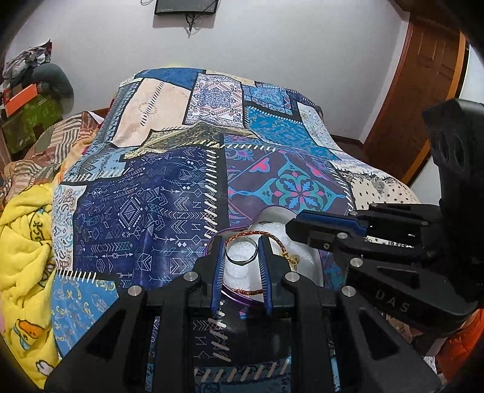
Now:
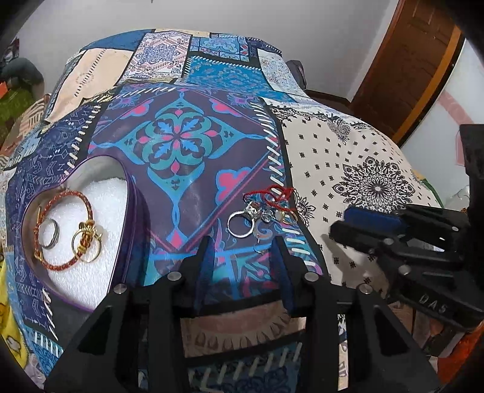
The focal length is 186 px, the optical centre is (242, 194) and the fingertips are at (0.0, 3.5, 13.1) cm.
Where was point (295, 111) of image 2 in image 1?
[352, 173]
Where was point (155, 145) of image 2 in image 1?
[287, 199]
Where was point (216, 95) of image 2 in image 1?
[306, 159]
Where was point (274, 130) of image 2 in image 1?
[348, 191]
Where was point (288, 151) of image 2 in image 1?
[356, 205]
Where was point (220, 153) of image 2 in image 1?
[327, 207]
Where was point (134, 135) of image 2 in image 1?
[268, 188]
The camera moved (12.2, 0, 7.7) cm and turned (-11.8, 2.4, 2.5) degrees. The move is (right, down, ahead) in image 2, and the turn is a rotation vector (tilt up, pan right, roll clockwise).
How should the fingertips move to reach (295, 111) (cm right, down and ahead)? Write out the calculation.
In image 1: (352, 173)
Lens distortion: too large to triangulate
Depth ≈ 21.9 cm
Right of the camera ≈ 6.9 cm
Down from the camera ≈ -10.9 cm
From the fingertips = (right, down, depth) − fingertips = (6.9, -10.9, 21.9) − (0.0, 3.5, 13.1) = (6.9, -14.4, 8.8) cm
Between the fingers? no
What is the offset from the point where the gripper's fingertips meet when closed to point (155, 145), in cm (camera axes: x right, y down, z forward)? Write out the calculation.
In image 1: (287, 199)
Lens distortion: too large to triangulate
Depth ≈ 14.6 cm
Right of the camera ≈ -7.6 cm
Down from the camera ≈ -4.3 cm
From the fingertips = (right, down, depth) − fingertips = (-7.6, -4.3, 14.6) − (0.0, 3.5, 13.1) = (-7.6, -7.8, 1.5) cm
Between the fingers? no
